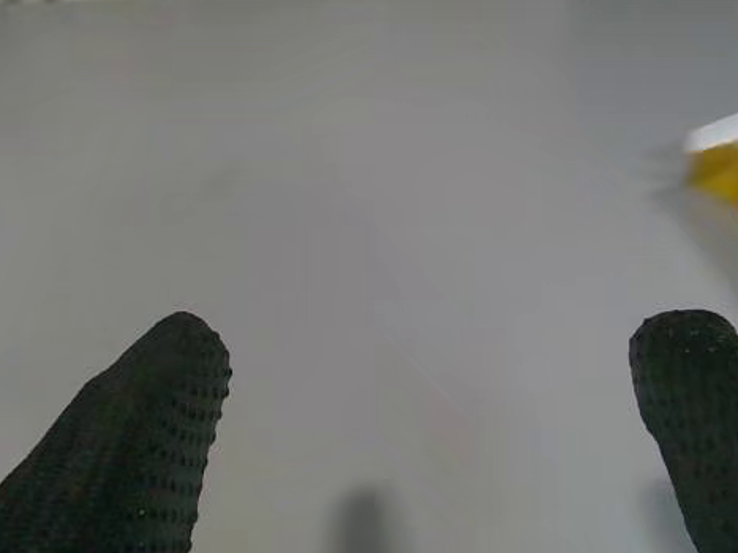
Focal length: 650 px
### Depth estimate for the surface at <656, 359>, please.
Around 92 mm.

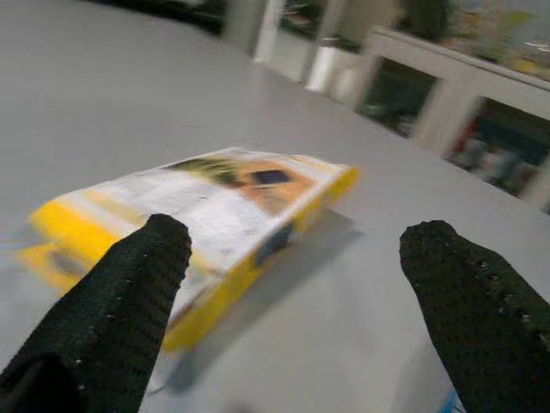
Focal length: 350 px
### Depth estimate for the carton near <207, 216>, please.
Around 178 mm.

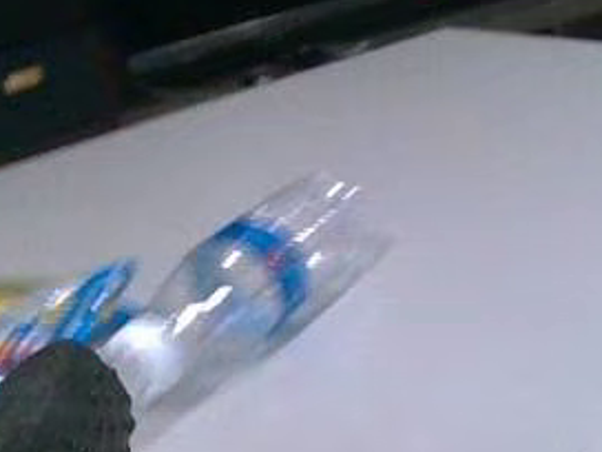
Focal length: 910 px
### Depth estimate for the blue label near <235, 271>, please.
Around 381 mm.

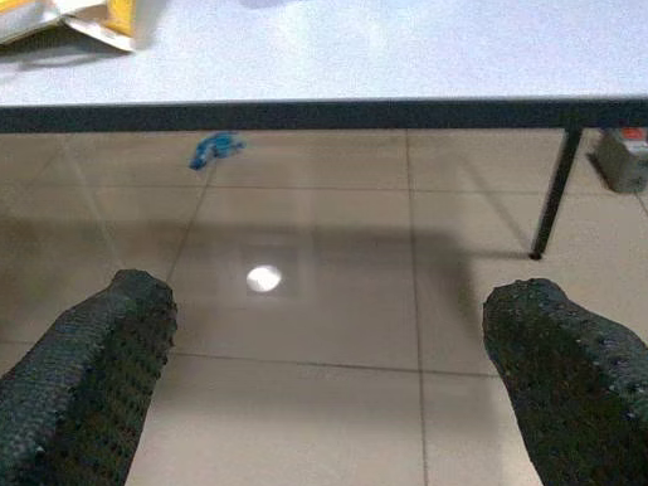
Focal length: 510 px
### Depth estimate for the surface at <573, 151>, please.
Around 1005 mm.

